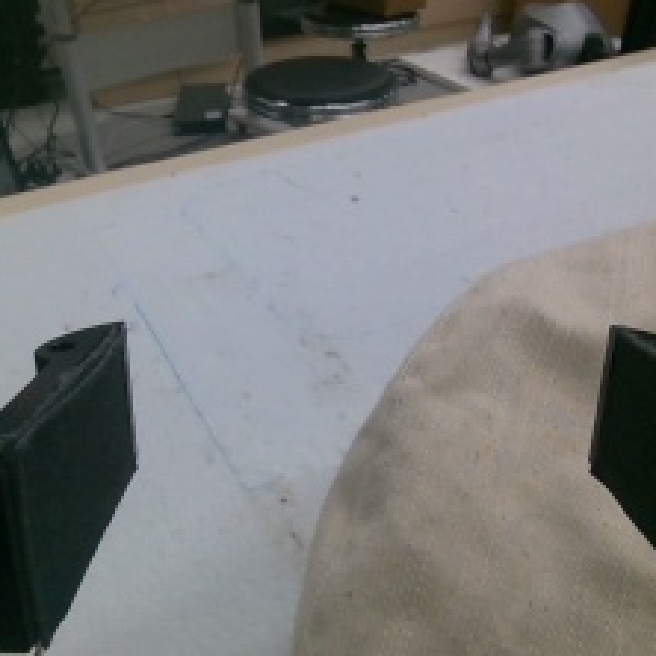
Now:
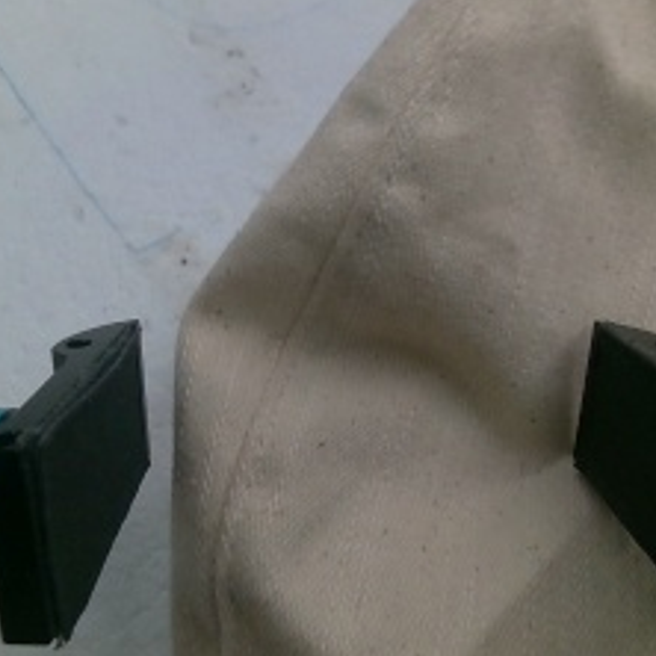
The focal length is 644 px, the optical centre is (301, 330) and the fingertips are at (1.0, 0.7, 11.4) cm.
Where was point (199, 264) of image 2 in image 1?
[294, 503]
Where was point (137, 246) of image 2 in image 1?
[249, 486]
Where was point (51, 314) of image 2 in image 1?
[180, 530]
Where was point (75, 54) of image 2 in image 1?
[218, 347]
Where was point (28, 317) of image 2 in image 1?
[164, 531]
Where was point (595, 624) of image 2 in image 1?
out of view
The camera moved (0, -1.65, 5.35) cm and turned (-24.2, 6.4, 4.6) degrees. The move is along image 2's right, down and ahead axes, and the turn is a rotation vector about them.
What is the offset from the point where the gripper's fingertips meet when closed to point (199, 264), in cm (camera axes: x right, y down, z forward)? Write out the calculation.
In image 1: (294, 503)
Lens distortion: small
Without the rotation = (294, 503) rotated by (24.2, -6.4, -4.6) degrees = (224, 229)
Parallax in y = 229 - 264 = -35 px
Pixels from centre = 229 - 330 = -101 px
Depth = (focal length * move down - pixels from centre * move ahead) / parallax = (644 * (-1.65) - (-101) * 5.35) / (-35) = (-1062.6 - (-540.35)) / (-35) = -522.25 / (-35) = 14.9 cm
Right of the camera = (x - centre x) * depth / focal length = (199 - 301) * 14.9 / 644 = -2.4 cm
Down from the camera = (y - centre y) * depth / focal length = (264 - 330) * 14.9 / 644 = -1.5 cm
From the fingertips = (right, down, depth) - fingertips = (-2.4, -1.5, 14.9) - (1.0, 0.7, 11.4) = (-3.4, -2.2, 3.5) cm
Is that point where the fingertips would close? no
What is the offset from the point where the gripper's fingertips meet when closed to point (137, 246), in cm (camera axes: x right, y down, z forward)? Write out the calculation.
In image 1: (249, 486)
Lens distortion: small
Without the rotation = (249, 486) rotated by (24.2, -6.4, -4.6) degrees = (177, 217)
Parallax in x = 177 - 137 = 40 px
Pixels from centre = 177 - 301 = -124 px
Depth = (focal length * move right - pixels from centre * move ahead) / parallax = (644 * 0 - (-124) * 5.35) / 40 = (0 - (-663.4)) / 40 = 663.4 / 40 = 16.6 cm
Right of the camera = (x - centre x) * depth / focal length = (137 - 301) * 16.6 / 644 = -4.2 cm
Down from the camera = (y - centre y) * depth / focal length = (246 - 330) * 16.6 / 644 = -2.2 cm
From the fingertips = (right, down, depth) - fingertips = (-4.2, -2.2, 16.6) - (1.0, 0.7, 11.4) = (-5.2, -2.9, 5.2) cm
Is that point where the fingertips would close? no
